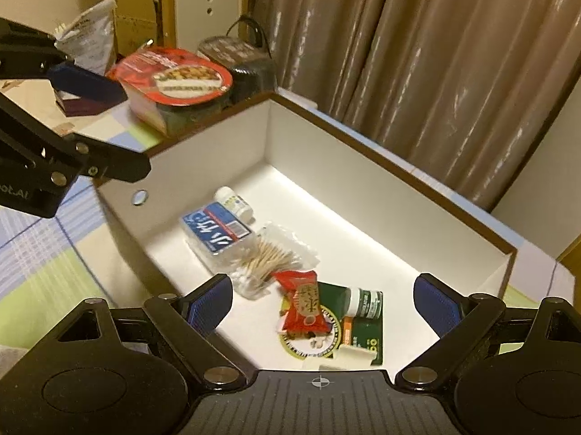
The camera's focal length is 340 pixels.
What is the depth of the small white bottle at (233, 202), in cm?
40.7
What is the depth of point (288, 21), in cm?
147.7
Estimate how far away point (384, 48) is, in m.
1.314
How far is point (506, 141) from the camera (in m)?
1.201
